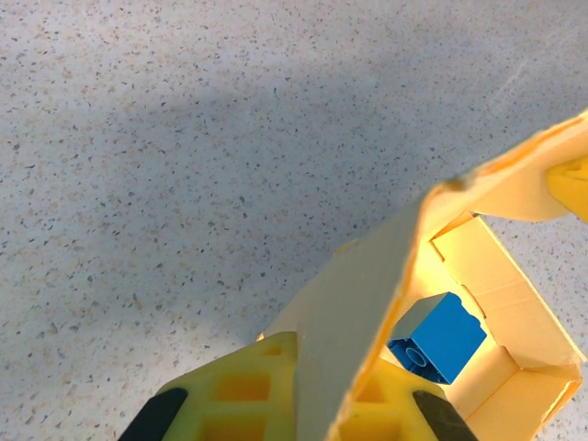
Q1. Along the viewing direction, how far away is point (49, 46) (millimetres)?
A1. 250 millimetres

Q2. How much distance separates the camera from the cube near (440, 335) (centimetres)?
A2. 18.9 centimetres

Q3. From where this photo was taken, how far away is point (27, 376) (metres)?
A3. 0.169 metres

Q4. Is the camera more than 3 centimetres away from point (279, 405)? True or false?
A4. True

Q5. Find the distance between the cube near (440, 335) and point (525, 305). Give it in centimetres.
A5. 6.1 centimetres

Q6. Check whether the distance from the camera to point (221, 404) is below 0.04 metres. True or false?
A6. False

